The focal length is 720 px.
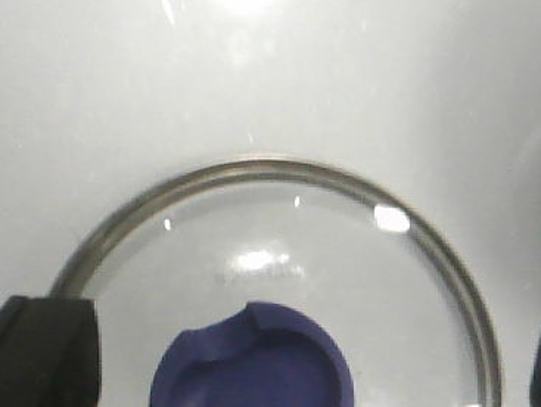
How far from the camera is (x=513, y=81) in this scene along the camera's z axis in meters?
0.283

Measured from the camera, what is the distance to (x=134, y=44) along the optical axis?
11.72 inches

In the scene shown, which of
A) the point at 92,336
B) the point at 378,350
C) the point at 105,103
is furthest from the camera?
the point at 105,103

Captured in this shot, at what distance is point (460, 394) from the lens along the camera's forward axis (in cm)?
26.5

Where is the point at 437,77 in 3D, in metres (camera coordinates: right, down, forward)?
(0.067, -0.051, 0.286)

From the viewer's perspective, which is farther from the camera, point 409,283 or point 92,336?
point 409,283

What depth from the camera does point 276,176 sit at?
283 millimetres

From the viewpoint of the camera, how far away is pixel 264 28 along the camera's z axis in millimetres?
295

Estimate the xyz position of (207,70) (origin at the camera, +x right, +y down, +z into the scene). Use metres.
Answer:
(-0.026, -0.054, 0.294)

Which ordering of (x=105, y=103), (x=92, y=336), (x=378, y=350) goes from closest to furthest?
(x=92, y=336)
(x=378, y=350)
(x=105, y=103)

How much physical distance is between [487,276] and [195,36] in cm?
15.0

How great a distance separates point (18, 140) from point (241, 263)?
101mm

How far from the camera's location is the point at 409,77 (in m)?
0.287

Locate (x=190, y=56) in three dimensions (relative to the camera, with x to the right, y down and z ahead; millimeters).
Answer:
(-32, -60, 295)

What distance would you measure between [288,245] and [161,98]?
7.9 centimetres

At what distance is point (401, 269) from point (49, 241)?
136mm

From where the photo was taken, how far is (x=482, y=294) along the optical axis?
0.270m

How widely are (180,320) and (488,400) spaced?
117 millimetres

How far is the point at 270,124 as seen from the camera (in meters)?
0.288

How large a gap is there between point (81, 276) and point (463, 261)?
145 mm

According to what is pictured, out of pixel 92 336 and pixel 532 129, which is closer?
pixel 92 336

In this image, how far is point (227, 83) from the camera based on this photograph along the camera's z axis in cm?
29.2
